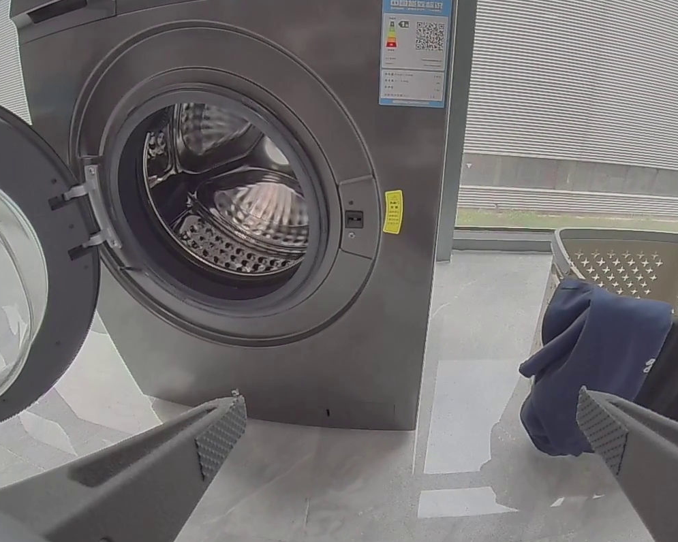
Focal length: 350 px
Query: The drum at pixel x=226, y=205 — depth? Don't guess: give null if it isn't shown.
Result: 76.4cm.
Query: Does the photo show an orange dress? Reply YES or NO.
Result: NO.
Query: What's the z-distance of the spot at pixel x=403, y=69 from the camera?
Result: 30.5cm.
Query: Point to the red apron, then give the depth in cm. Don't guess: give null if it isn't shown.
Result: null
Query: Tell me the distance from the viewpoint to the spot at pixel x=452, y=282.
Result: 106.5cm.
